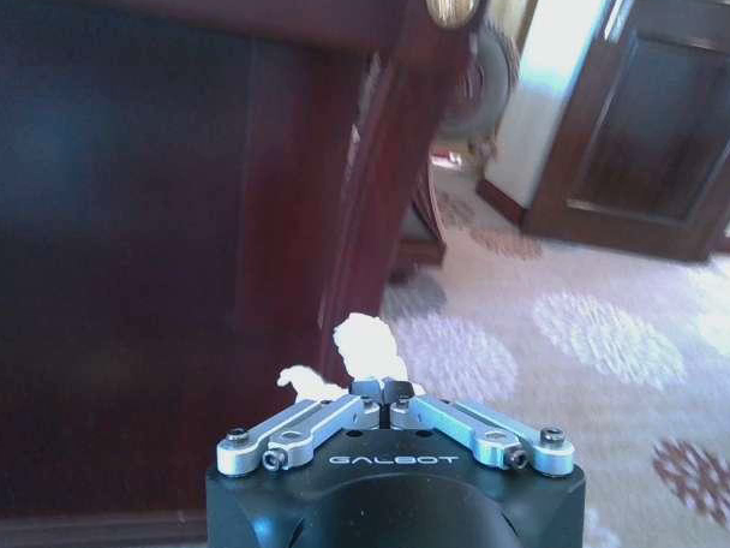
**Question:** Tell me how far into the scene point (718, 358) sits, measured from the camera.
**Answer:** 1.40 m

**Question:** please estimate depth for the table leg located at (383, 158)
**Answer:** 0.47 m

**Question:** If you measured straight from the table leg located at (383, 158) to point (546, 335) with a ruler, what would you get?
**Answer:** 1.02 m

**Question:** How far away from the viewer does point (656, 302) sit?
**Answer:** 1.66 m

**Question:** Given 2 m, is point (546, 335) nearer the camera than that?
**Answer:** yes

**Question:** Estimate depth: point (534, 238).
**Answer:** 1.98 m

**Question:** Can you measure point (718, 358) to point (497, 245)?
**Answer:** 0.78 m

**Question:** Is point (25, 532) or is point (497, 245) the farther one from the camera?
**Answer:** point (497, 245)

